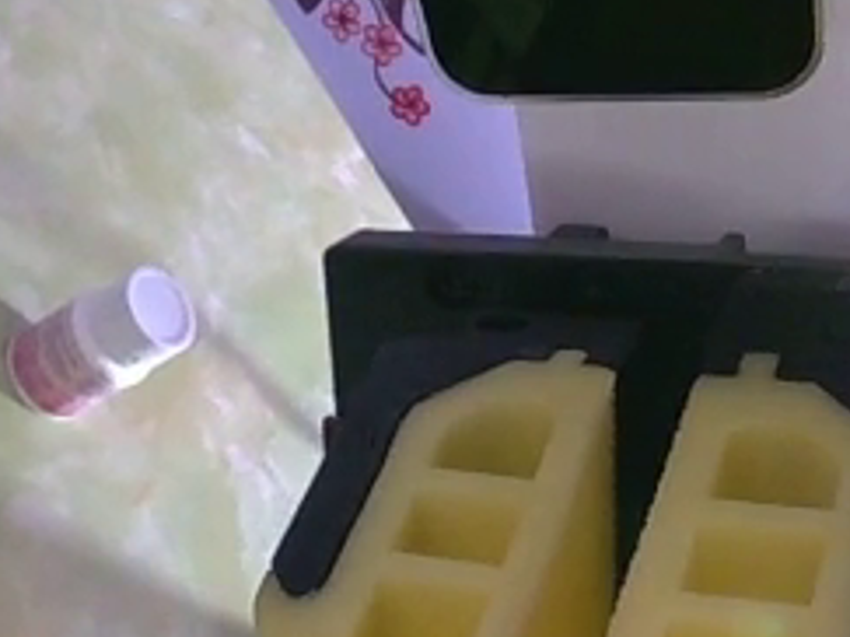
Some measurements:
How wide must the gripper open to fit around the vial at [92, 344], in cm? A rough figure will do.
3 cm
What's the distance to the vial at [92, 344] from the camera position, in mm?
376 mm
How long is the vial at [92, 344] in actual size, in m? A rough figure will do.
0.06 m
